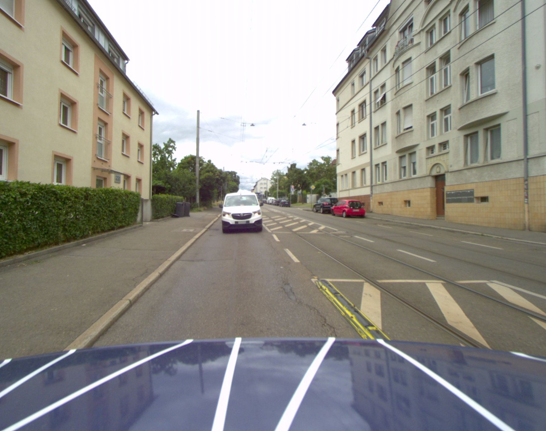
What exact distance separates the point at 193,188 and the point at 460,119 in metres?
22.8

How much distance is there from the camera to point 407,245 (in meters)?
9.68

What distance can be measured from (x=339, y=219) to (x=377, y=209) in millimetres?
8097

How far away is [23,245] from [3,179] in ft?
14.4

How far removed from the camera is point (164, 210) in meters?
16.0

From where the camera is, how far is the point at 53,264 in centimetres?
573

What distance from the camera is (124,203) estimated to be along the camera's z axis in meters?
10.4

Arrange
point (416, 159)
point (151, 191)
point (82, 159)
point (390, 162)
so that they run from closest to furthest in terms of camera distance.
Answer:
point (82, 159), point (416, 159), point (151, 191), point (390, 162)

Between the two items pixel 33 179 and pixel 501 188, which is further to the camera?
pixel 501 188

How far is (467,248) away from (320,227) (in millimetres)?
5956

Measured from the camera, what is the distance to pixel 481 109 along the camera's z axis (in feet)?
47.3

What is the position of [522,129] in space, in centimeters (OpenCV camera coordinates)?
(1039, -368, 1299)

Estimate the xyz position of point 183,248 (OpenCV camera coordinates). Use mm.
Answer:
(-2934, 1038, 8592)

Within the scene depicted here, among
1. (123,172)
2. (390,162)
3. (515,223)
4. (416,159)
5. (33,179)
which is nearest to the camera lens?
(33,179)

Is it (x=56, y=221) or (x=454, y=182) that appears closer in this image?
(x=56, y=221)

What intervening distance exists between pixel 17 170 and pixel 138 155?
36.6 ft

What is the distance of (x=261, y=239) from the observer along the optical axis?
10.1 metres

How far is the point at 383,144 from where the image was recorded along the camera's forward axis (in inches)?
957

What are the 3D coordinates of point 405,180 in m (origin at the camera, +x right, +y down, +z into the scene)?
(9.32, -2.63, 21.31)

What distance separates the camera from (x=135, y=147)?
1798 cm

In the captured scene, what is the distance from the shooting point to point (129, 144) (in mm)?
16936

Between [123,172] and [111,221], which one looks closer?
[111,221]

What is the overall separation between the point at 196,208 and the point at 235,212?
1736cm
